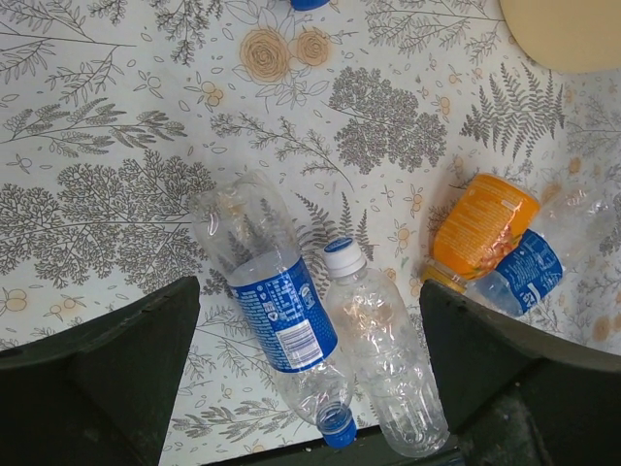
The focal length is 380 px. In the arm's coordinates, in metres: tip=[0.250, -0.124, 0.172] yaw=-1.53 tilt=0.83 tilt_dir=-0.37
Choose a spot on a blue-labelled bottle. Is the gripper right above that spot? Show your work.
Blue-labelled bottle: at (245, 230)
Where the gripper would land: (234, 242)
Gap right in the picture: about 0.010 m
Gap up in the picture: about 0.008 m
Picture right, in the arm's axes = (cos(yaw), sin(yaw)) = (cos(-1.53), sin(-1.53)) = (0.041, -0.999)
Picture up, in the arm's axes = (-sin(yaw), cos(yaw)) = (0.999, 0.041)
Move = gap right * picture right + gap up * picture up = 0.010 * (0.041, -0.999) + 0.008 * (0.999, 0.041) = (0.008, -0.010) m
Target = tip + move = (0.250, -0.124) + (0.008, -0.010) = (0.258, -0.134) m
Distance to move = sqrt(0.008^2 + (-0.010)^2) = 0.013 m
Lined up (within 0.02 m)? 0.013 < 0.02, so yes
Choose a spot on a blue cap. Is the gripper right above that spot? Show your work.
Blue cap: at (343, 437)
Where the gripper would land: (234, 242)
Gap right in the picture: about 0.084 m
Gap up in the picture: about -0.164 m
Picture right, in the arm's axes = (cos(yaw), sin(yaw)) = (cos(-1.53), sin(-1.53)) = (0.041, -0.999)
Picture up, in the arm's axes = (-sin(yaw), cos(yaw)) = (0.999, 0.041)
Move = gap right * picture right + gap up * picture up = 0.084 * (0.041, -0.999) + (-0.164) * (0.999, 0.041) = (-0.160, -0.091) m
Target = tip + move = (0.250, -0.124) + (-0.160, -0.091) = (0.090, -0.215) m
Distance to move = sqrt((-0.160)^2 + (-0.091)^2) = 0.184 m
Lined up (within 0.02 m)? 0.184 >= 0.02, so no
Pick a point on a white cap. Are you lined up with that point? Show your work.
White cap: at (343, 257)
Where the gripper would land: (234, 242)
Gap right in the picture: about 0.080 m
Gap up in the picture: about -0.012 m
Picture right, in the arm's axes = (cos(yaw), sin(yaw)) = (cos(-1.53), sin(-1.53)) = (0.041, -0.999)
Picture up, in the arm's axes = (-sin(yaw), cos(yaw)) = (0.999, 0.041)
Move = gap right * picture right + gap up * picture up = 0.080 * (0.041, -0.999) + (-0.012) * (0.999, 0.041) = (-0.009, -0.080) m
Target = tip + move = (0.250, -0.124) + (-0.009, -0.080) = (0.241, -0.204) m
Distance to move = sqrt((-0.009)^2 + (-0.080)^2) = 0.081 m
Lined up (within 0.02 m)? 0.081 >= 0.02, so no
